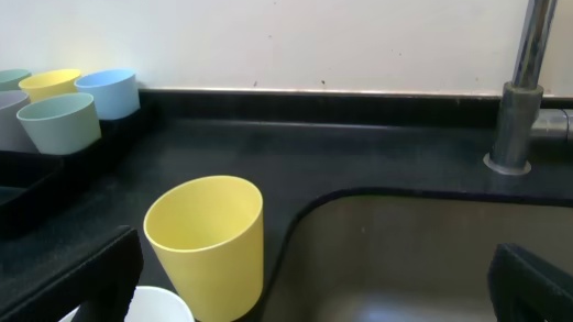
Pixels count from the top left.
### Forward distance along the gripper's pointing direction, fingertips to the yellow cup near x=202, y=222 in m? Digits only.
0.134

### How far is the green cup near x=58, y=119 from the end of the gripper fingers in m? Digits only.
0.419

### How far must the end effector move forward until its tips are level with the black tray near x=51, y=178 in m? Digits only.
0.228

### Is the yellow cup near x=202, y=222 left or right of the gripper, and by how much in m? Digits only. Use signs: + is left.
0.089

### Should the end effector go left or right so it's aligned with the black tray near x=51, y=178?
left

